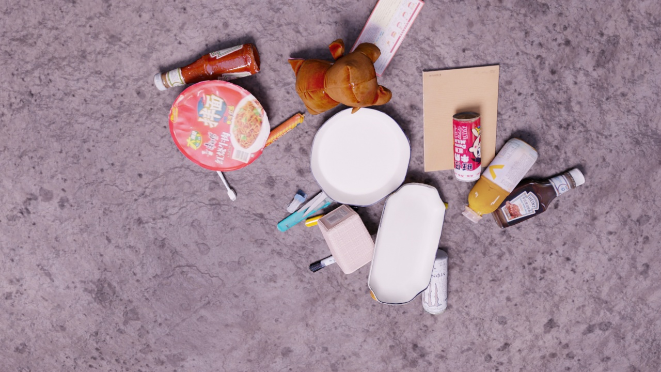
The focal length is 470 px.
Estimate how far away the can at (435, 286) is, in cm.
108.8
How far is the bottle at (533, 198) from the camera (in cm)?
100.9
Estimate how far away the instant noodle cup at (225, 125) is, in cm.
94.6
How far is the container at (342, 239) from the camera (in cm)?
101.7
